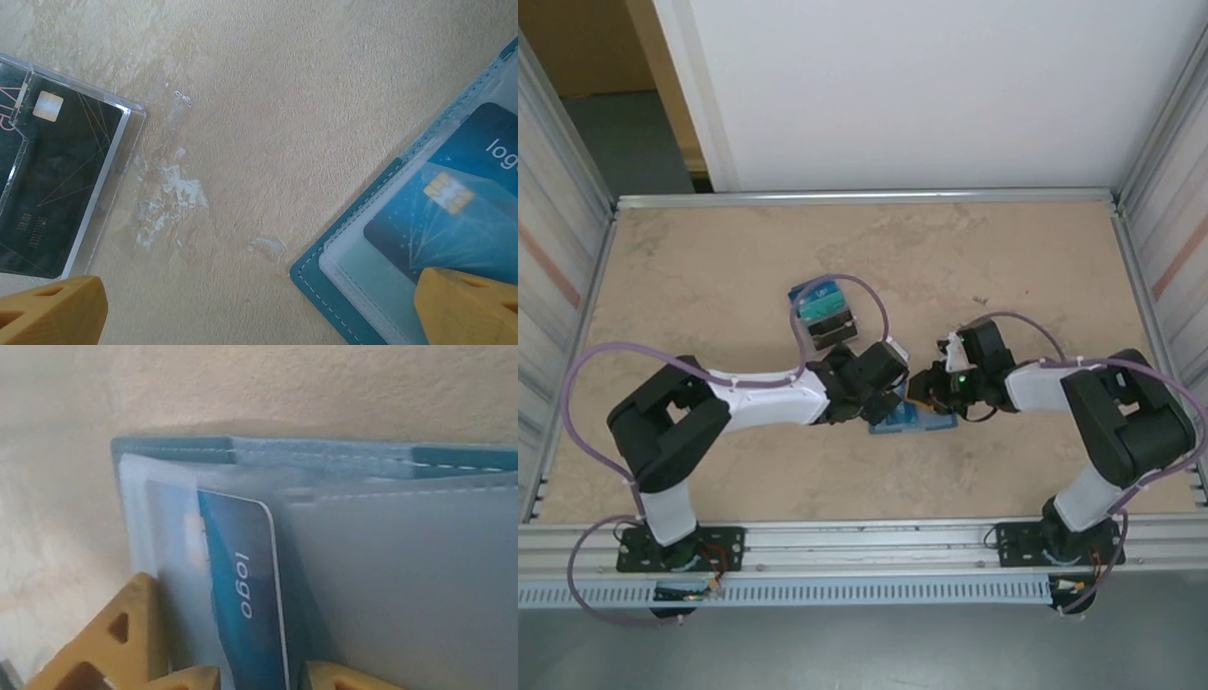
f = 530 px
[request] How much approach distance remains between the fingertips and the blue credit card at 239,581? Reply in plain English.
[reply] Still 0.4 inches.
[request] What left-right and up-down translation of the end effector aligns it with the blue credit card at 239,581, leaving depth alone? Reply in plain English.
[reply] About 0.2 inches to the left and 0.6 inches up.
